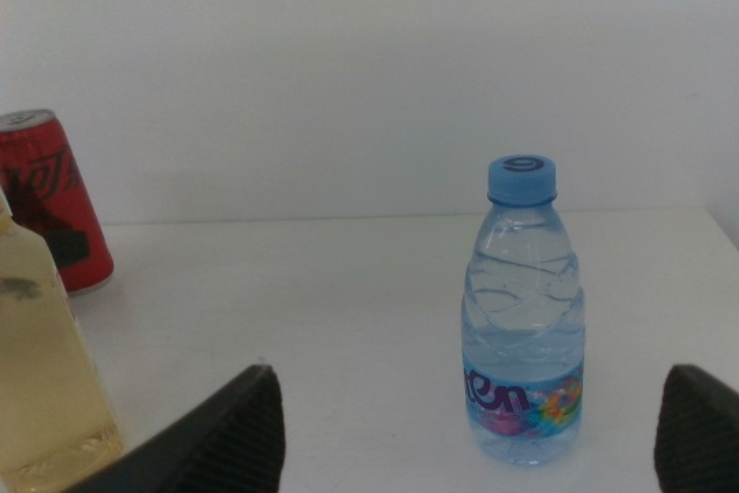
Q: How much more forward travel do the fingers need to be level with the bottle seen at column 524, row 295 (mm)? Roughly is fine. Number only.
A: 170
Q: how far left or right do the fingers have to go to be in line with the bottle seen at column 524, row 295
Report lengths in mm. Roughly is fine. Number only. Positive means right.
A: 35
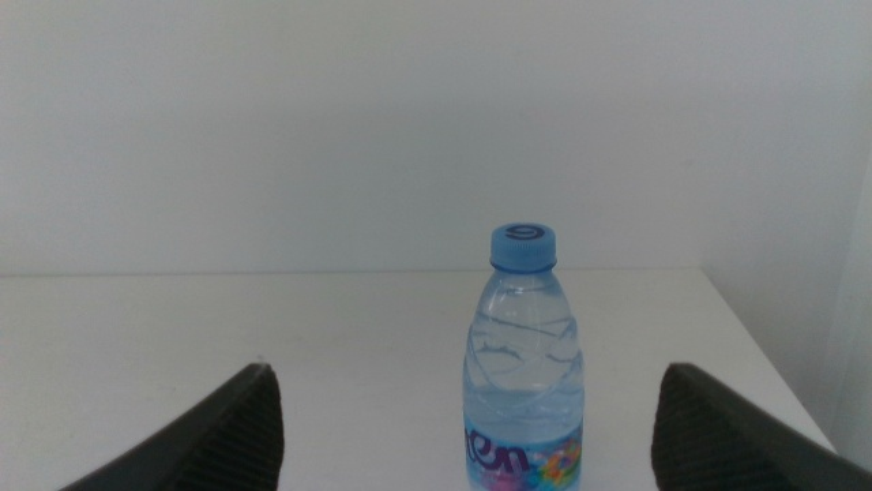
Q: How much more forward travel do the fingers need to be level with the bottle (mm)? Roughly is fine. Number only.
A: 166
Q: how far left or right do the fingers have to go to be in line with the bottle
Report lengths in mm. Roughly is fine. Number only. Use signs: + is right.
A: 38
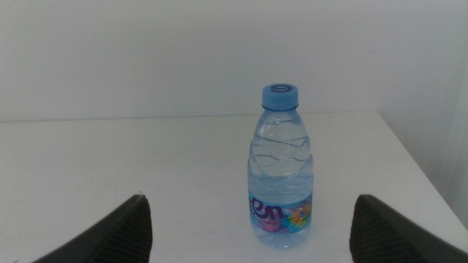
Q: How much more forward travel do the fingers need to be level with the bottle (mm)? Roughly is fine. Number only.
A: 172
Q: how far left or right do the fingers have to go to be in line with the bottle
Report lengths in mm. Roughly is fine. Number only. Count right as positive.
A: 36
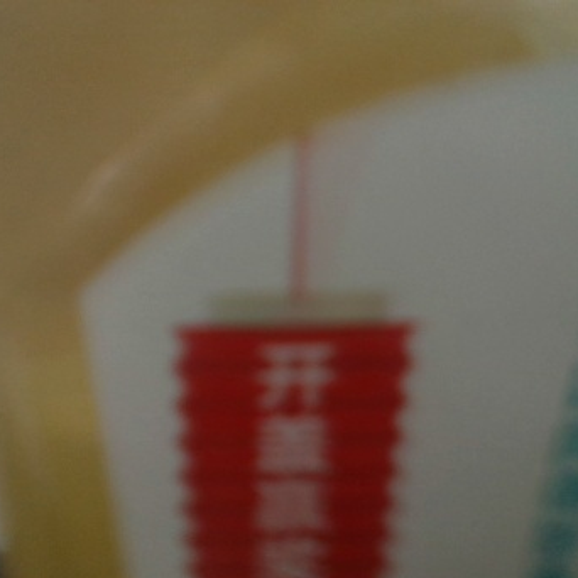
Q: How much more forward travel do the fingers need to be level with the bottle (mm)? Roughly is fine. Number only.
A: 211
Q: how far left or right do the fingers have to go to be in line with the bottle
Report lengths in mm. Roughly is fine. Number only. Count right as positive.
A: -71
